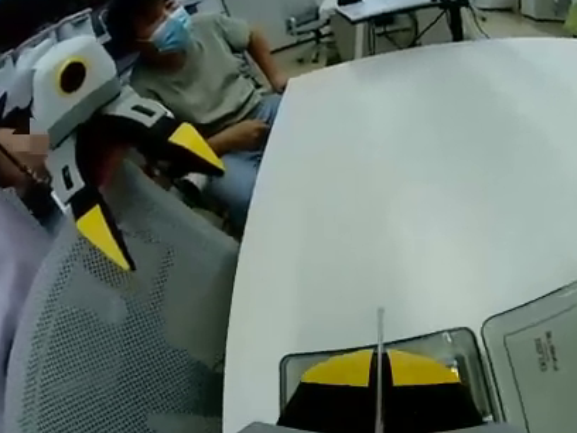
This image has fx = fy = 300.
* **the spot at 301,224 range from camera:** 0.307 m
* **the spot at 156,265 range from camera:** 0.262 m
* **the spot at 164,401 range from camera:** 0.212 m
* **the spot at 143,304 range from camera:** 0.241 m
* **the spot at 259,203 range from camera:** 0.360 m
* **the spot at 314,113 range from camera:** 0.469 m
